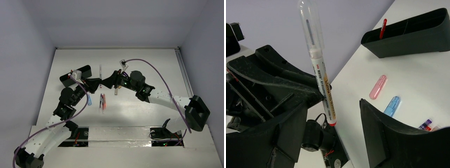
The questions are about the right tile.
| tool tip to the blue capsule at (x=392, y=106) (millimeters) | 275 |
| tool tip to the red pen at (x=383, y=28) (millimeters) | 332 |
| tool tip to the black box at (x=408, y=38) (millimeters) | 289 |
| tool tip to the pink capsule at (x=377, y=87) (millimeters) | 322 |
